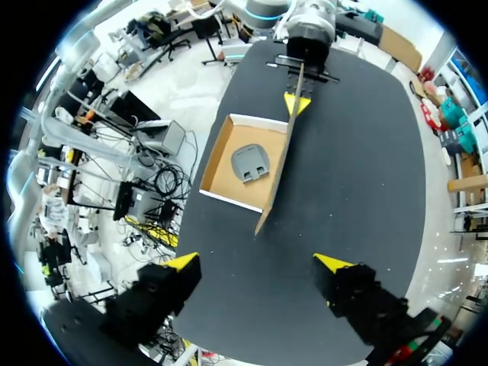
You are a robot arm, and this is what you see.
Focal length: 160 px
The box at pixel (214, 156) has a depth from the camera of 349 millimetres.
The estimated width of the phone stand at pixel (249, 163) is 81 millimetres.
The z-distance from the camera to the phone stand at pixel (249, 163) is 343 millimetres.
